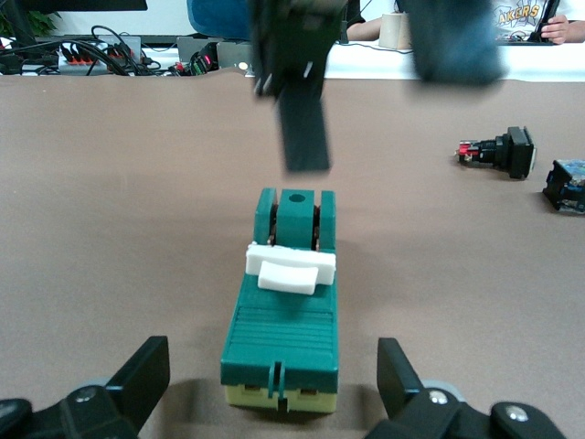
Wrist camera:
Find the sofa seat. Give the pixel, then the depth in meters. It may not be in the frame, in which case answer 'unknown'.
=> unknown
The spot at (286, 336) is how far from the small white lever located at (290, 267) (meters)? It may not be in the frame, in which case answer 'unknown'.
=> 0.031 meters
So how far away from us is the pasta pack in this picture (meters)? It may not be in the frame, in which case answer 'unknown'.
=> unknown
